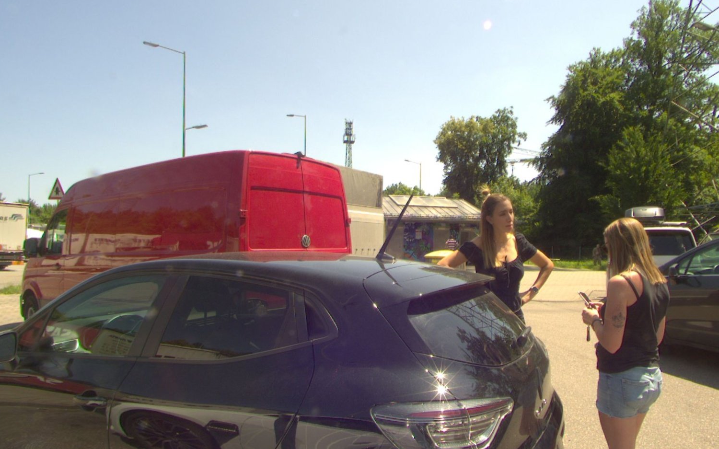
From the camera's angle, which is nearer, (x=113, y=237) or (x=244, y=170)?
(x=244, y=170)

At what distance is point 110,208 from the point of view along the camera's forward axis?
6.78 m

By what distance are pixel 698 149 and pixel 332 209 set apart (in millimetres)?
56040

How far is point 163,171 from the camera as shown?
19.7ft

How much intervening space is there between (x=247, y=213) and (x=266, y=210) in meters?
0.27

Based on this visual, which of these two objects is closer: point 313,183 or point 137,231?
point 313,183

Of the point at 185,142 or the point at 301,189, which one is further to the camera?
the point at 185,142

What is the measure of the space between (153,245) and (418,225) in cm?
2439

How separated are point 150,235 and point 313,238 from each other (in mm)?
2075

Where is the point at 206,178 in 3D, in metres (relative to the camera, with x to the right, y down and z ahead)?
(-1.71, -0.49, 5.39)

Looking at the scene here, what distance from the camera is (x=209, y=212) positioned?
17.5 feet

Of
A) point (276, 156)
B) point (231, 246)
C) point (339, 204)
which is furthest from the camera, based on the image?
point (339, 204)

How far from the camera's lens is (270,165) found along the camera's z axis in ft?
17.3

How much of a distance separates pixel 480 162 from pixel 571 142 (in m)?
15.3

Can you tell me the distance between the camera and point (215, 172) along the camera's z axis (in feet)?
17.4

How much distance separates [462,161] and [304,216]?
59.5 m

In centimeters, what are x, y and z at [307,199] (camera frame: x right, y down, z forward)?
(-61, -29, 566)

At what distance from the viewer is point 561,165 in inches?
1919

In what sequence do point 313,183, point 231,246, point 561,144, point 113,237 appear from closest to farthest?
point 231,246 < point 313,183 < point 113,237 < point 561,144

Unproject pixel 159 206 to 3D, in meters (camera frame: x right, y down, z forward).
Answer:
(-2.45, -0.21, 5.93)

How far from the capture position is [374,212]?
9339 millimetres

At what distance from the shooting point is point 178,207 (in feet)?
18.6

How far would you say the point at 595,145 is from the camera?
167 feet
